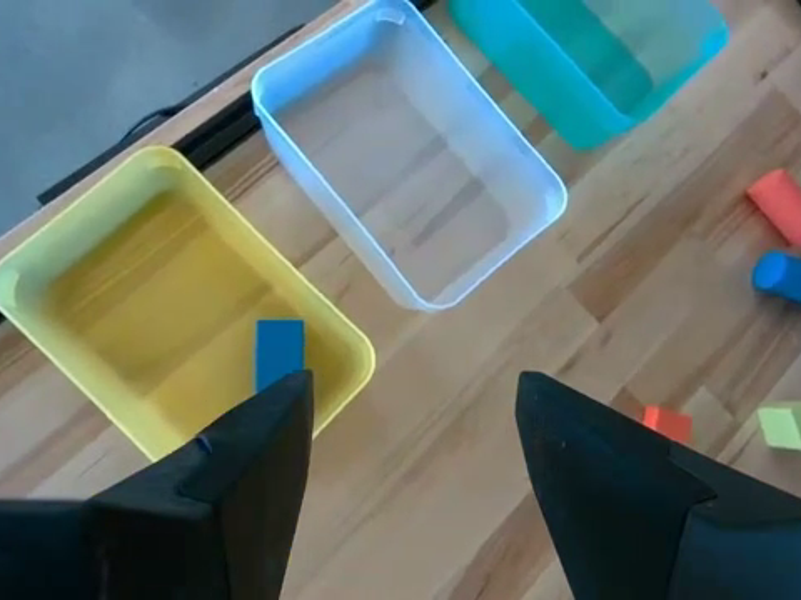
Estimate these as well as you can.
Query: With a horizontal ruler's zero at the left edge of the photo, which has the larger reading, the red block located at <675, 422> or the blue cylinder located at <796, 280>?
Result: the blue cylinder
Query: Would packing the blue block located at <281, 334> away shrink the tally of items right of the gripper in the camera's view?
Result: no
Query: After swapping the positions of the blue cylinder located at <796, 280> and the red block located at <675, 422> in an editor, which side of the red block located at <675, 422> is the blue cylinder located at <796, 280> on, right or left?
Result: left
